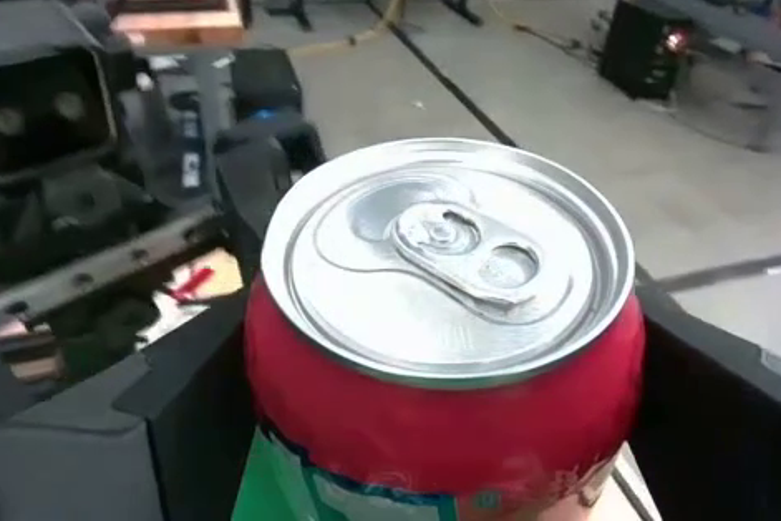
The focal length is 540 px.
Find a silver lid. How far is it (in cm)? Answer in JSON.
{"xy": [446, 264], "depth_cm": 7.6}
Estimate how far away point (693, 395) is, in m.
0.076
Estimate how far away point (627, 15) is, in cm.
308.2
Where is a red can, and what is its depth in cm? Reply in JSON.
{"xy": [446, 321], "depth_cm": 7.0}
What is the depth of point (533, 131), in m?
2.738
